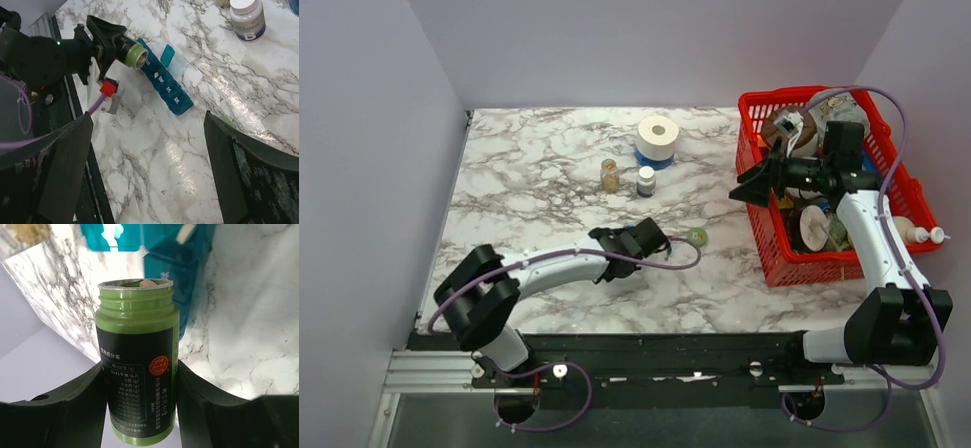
What distance along the pointing axis separates the jaws from the strip @ [166, 82]?
20.7 centimeters or so.
Please say whether the strip @ [166, 82] lies to the right of the robot's hand. True or false?
true
